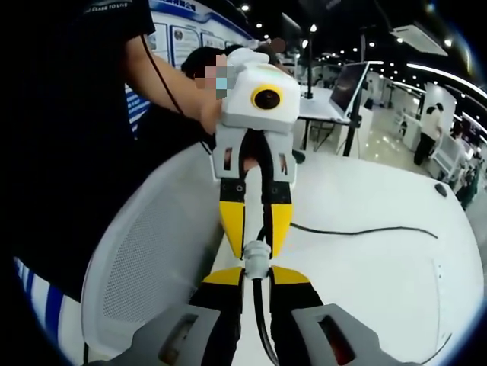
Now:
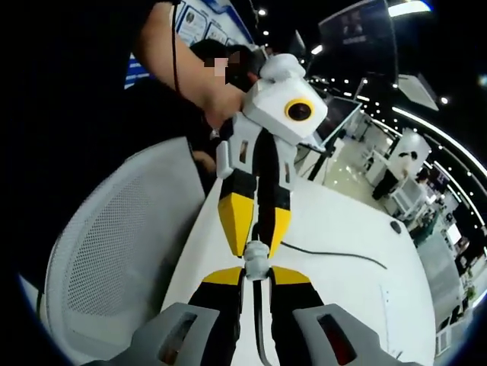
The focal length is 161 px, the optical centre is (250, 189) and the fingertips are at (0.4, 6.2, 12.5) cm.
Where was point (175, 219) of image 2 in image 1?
[210, 218]
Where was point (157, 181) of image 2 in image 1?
[182, 187]
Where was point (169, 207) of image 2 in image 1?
[201, 208]
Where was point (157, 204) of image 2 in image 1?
[188, 208]
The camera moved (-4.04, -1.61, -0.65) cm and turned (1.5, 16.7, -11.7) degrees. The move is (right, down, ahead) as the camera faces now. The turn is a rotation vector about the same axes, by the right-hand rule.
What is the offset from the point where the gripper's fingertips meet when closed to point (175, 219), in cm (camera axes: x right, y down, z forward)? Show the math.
In image 1: (210, 218)
Lens distortion: too large to triangulate
Depth by eye: about 29.9 cm
Right of the camera: about -15.3 cm
Down from the camera: about 6.1 cm
From the fingertips = (right, down, depth) - fingertips = (-15.3, 6.1, 29.9) - (0.4, 6.2, 12.5) = (-15.7, -0.1, 17.4) cm
Between the fingers? no
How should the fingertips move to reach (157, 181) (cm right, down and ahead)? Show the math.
In image 1: (182, 187)
Lens distortion: too large to triangulate
Depth by eye: about 25.7 cm
Right of the camera: about -16.9 cm
Down from the camera: about -1.5 cm
From the fingertips = (right, down, depth) - fingertips = (-16.9, -1.5, 25.7) - (0.4, 6.2, 12.5) = (-17.3, -7.7, 13.2) cm
Between the fingers? no
